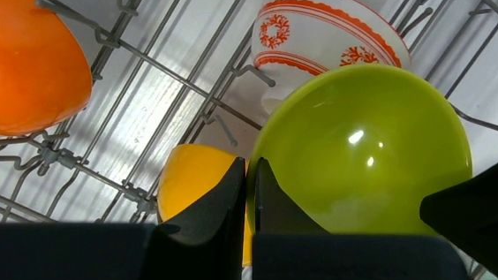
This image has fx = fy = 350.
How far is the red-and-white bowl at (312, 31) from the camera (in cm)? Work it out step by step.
Actual size: about 8.1 cm
Opposite edges: (253, 57), (380, 17)
Size in the image = sqrt((380 - 253)^2 + (57 - 17)^2) = 133 px
Distance = focal length * actual size / size in the image = 350 * 8.1 / 133 = 21.3 cm
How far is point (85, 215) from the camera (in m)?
0.33
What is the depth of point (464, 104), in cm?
34.3
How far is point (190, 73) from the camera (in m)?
0.31
